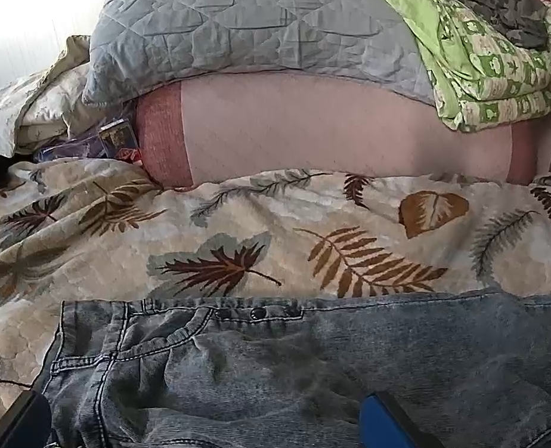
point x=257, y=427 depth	7.8in
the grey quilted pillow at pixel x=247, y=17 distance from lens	20.3in
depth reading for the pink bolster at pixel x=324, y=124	23.4in
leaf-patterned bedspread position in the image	x=235, y=237
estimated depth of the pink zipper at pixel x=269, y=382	not visible
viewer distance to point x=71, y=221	18.3in
